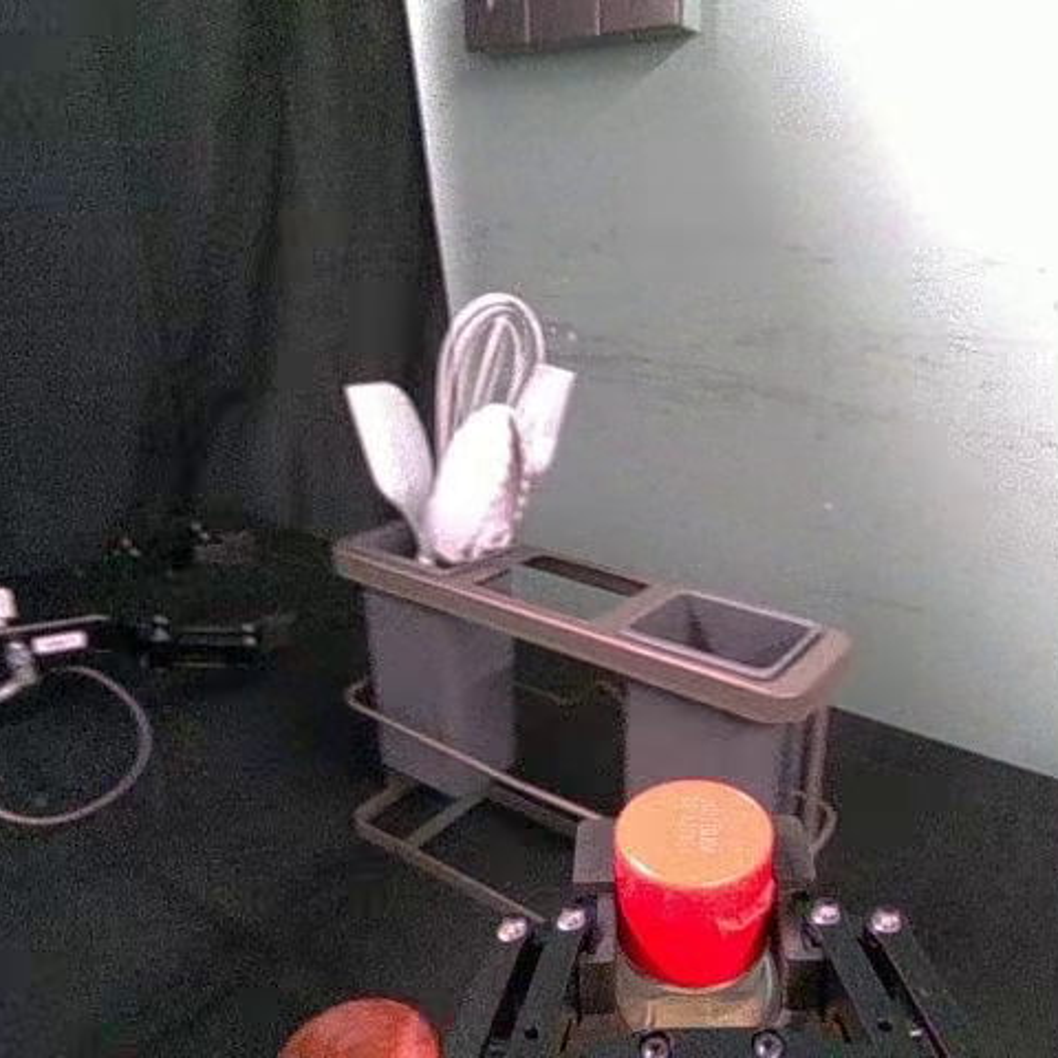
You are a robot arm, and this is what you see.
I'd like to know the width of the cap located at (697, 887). 2.5 cm
